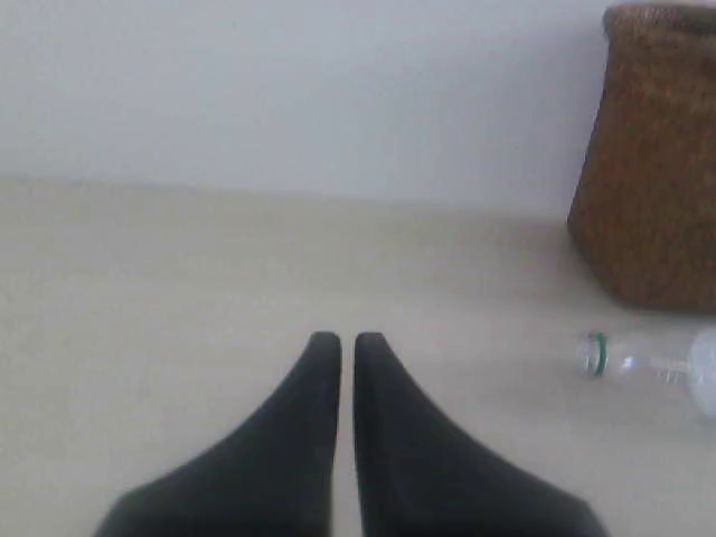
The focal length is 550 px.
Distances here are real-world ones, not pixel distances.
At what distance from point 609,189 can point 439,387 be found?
0.274m

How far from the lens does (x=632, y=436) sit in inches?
14.95

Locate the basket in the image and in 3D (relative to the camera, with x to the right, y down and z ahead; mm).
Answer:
[655, 157], at (255, -74, 474)

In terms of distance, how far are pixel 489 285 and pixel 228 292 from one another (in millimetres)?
249

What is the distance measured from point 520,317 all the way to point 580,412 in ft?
0.373

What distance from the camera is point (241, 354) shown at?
1.404ft

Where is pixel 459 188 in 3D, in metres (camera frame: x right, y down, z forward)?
(0.132, -0.070, 0.703)

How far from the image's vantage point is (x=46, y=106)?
0.648 m

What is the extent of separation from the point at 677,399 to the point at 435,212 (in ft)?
1.117

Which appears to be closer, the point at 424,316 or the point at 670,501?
the point at 670,501

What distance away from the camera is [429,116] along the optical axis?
658 millimetres

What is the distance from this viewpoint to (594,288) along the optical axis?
0.549 metres

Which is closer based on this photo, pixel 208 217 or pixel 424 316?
pixel 424 316

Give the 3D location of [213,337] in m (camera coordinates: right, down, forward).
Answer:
(-0.115, 0.075, 0.443)

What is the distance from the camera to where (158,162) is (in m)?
0.683

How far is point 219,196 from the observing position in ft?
2.247

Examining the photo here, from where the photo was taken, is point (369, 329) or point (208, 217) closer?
point (369, 329)

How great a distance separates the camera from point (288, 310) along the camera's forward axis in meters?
0.482
